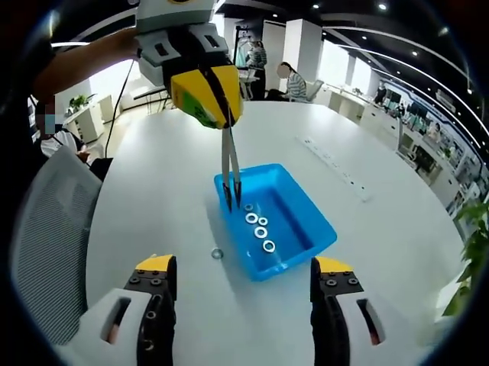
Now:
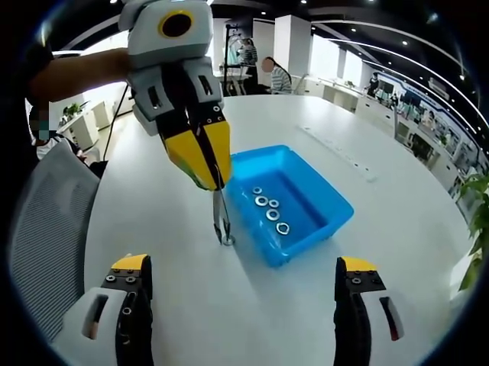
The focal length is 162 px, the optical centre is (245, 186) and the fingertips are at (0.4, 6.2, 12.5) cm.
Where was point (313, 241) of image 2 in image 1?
[296, 263]
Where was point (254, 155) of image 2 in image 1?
[248, 174]
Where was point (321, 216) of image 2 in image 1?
[307, 237]
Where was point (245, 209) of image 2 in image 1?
[235, 225]
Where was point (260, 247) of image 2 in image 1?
[246, 264]
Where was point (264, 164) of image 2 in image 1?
[258, 182]
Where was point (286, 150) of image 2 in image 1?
[280, 169]
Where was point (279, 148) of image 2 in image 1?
[273, 166]
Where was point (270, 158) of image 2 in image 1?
[264, 176]
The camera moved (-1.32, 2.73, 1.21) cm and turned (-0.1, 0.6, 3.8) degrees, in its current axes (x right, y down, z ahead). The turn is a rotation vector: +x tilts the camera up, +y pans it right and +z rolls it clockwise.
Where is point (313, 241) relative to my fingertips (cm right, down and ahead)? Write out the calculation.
Match in image 1: (296, 263)
Lens distortion: too large to triangulate
Estimated depth: about 14.1 cm
Right of the camera: about 6.6 cm
Down from the camera: about 5.4 cm
Offset = (right, down, depth) - fingertips = (6.6, 5.4, 14.1) - (0.4, 6.2, 12.5) = (6.2, -0.8, 1.6) cm
Between the fingers? no
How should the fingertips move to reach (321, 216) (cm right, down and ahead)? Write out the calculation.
Match in image 1: (307, 237)
Lens distortion: too large to triangulate
Estimated depth: about 21.5 cm
Right of the camera: about 11.1 cm
Down from the camera: about 4.4 cm
Offset = (right, down, depth) - fingertips = (11.1, 4.4, 21.5) - (0.4, 6.2, 12.5) = (10.7, -1.8, 9.0) cm
Between the fingers? no
